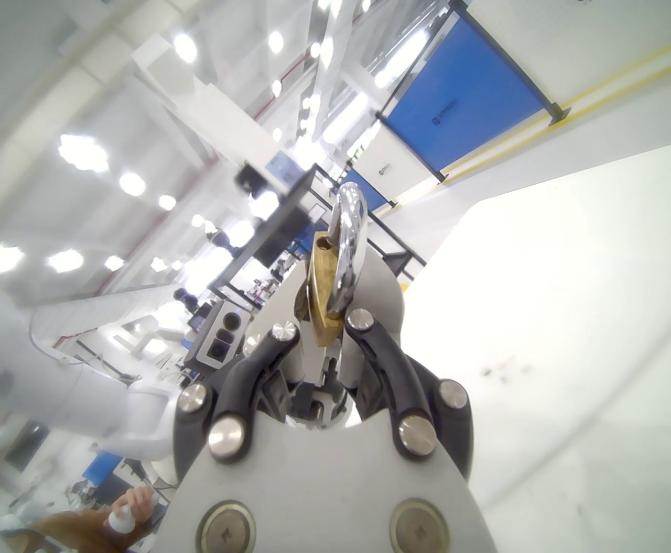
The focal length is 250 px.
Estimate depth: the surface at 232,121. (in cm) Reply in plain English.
The surface at 232,121 sits 209.7 cm from the camera.
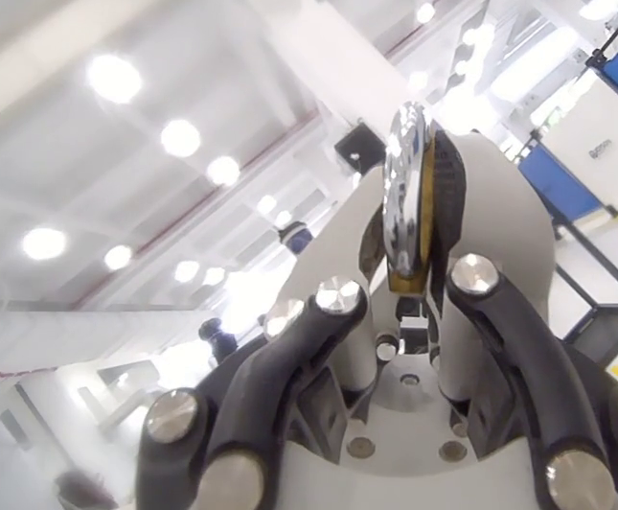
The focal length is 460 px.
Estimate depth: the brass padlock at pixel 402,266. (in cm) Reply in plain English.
The brass padlock at pixel 402,266 sits 11.3 cm from the camera.
